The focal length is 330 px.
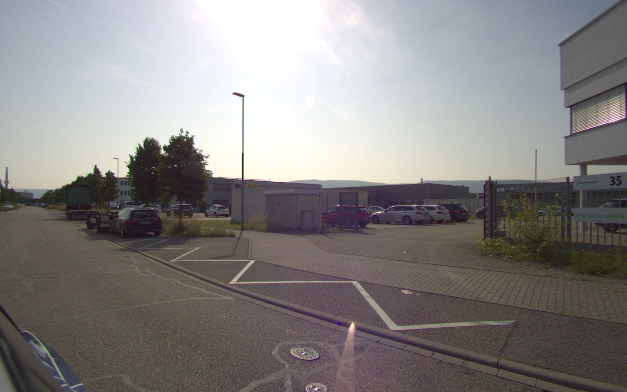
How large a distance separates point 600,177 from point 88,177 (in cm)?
5736

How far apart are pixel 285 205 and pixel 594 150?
15.6 metres

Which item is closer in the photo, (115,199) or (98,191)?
(115,199)

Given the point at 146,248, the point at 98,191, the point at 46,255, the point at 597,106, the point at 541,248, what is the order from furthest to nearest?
the point at 98,191
the point at 597,106
the point at 146,248
the point at 46,255
the point at 541,248

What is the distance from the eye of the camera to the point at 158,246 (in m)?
13.3

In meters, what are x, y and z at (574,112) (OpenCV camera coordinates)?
(13.93, -4.20, 17.09)

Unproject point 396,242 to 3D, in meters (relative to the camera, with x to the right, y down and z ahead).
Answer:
(3.46, 1.82, 12.82)

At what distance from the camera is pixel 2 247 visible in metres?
13.4

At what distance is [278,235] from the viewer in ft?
55.6

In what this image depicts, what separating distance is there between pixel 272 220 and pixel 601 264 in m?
15.3

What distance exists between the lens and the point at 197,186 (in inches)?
722

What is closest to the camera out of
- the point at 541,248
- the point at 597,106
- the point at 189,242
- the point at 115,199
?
the point at 541,248

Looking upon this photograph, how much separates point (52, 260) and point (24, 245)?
21.2 feet

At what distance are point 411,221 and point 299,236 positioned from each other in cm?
1147

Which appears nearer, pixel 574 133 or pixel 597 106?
pixel 597 106

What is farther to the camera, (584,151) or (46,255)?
(584,151)

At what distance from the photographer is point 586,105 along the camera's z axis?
16.3 meters

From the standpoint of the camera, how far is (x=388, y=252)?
10.3m

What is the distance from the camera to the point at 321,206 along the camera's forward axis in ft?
64.0

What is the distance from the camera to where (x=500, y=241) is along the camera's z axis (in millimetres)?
9484

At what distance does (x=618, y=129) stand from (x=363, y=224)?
1261 centimetres

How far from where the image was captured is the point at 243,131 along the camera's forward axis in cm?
1990

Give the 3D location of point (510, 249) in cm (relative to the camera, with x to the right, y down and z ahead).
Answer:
(536, 141, 865)
